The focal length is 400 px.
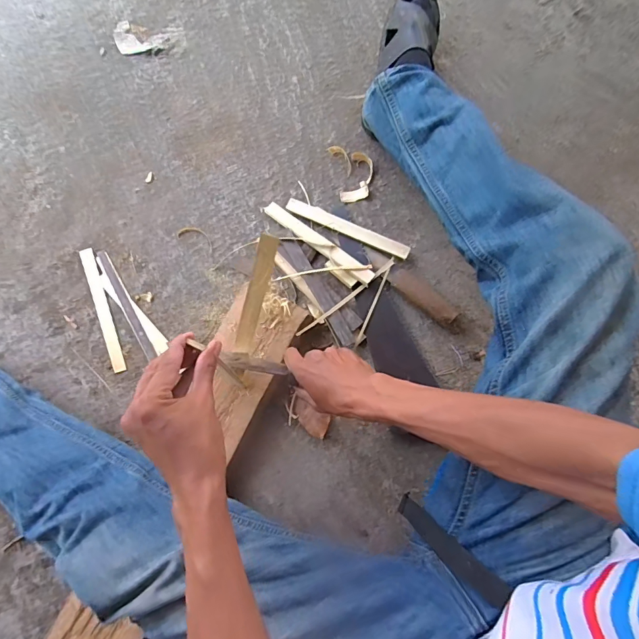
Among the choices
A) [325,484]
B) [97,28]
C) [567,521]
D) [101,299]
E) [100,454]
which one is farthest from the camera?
[97,28]

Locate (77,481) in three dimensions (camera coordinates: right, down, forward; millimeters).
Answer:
(-310, 207, 511)

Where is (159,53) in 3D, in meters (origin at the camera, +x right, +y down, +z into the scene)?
(-0.306, -0.509, 0.766)

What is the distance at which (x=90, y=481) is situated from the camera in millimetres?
513

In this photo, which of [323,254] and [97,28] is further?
[97,28]

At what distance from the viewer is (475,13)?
0.757 meters

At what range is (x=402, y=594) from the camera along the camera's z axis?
1.293ft

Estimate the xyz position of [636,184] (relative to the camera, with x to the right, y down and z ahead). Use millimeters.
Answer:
(557, -238, 702)

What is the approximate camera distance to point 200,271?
701mm

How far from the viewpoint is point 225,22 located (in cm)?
77.3

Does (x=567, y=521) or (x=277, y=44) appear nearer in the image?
(x=567, y=521)

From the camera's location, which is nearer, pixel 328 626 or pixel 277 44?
pixel 328 626

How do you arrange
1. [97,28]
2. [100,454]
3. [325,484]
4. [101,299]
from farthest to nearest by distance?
[97,28] → [101,299] → [325,484] → [100,454]

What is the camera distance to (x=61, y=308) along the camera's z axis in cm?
69.4

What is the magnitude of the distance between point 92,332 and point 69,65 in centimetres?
52.4

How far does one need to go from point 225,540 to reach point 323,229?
19.87 inches

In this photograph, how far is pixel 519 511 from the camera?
400 millimetres

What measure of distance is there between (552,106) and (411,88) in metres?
0.302

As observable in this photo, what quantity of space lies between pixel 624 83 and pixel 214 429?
915 mm

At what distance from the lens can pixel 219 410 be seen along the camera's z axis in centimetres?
60.3

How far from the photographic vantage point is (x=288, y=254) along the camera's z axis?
0.668 metres

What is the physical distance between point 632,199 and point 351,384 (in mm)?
623

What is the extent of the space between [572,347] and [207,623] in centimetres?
40.7
